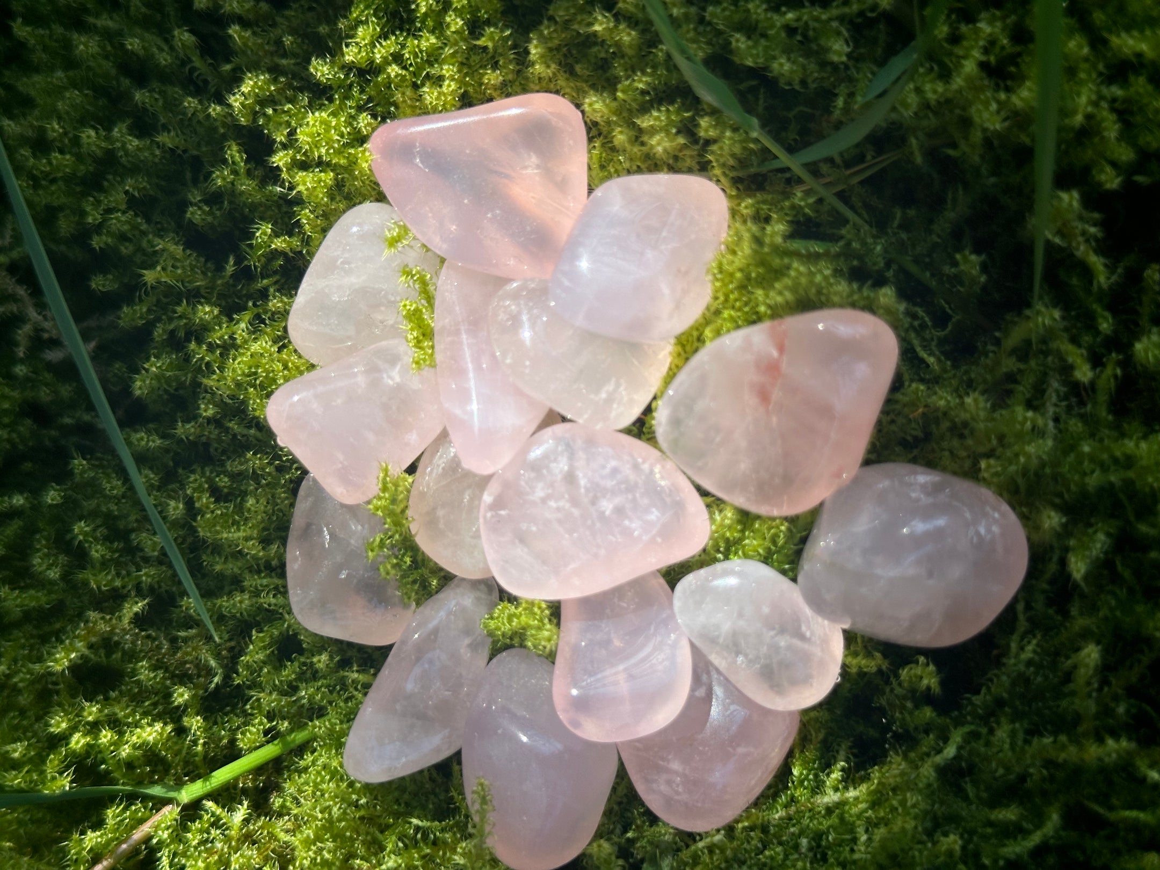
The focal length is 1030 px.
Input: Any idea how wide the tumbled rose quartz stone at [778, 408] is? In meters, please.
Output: 0.020
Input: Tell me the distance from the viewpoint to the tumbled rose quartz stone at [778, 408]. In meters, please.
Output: 0.111
